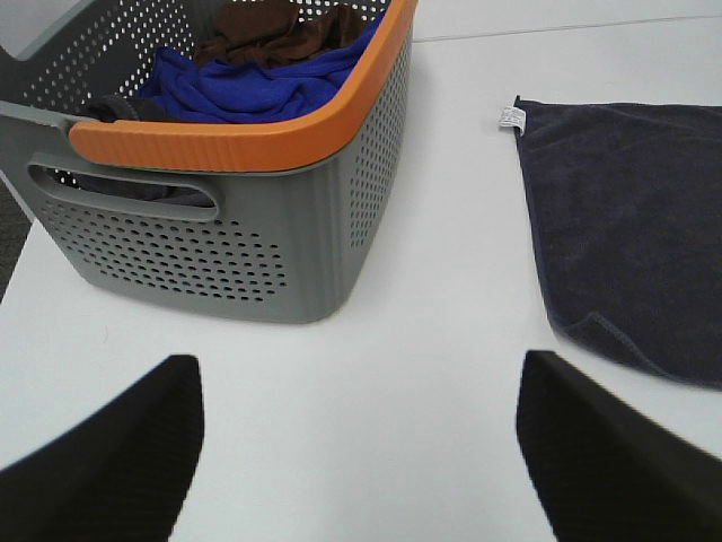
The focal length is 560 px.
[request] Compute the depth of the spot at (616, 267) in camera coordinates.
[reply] 45.0 cm
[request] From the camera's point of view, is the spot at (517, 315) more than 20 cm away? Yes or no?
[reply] Yes
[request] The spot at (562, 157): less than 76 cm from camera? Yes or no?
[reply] Yes
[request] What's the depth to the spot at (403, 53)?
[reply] 42.6 cm
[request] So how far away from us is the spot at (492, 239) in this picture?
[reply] 47.7 cm
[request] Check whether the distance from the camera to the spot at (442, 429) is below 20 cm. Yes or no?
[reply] No
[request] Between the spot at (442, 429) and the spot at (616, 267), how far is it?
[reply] 20.2 cm
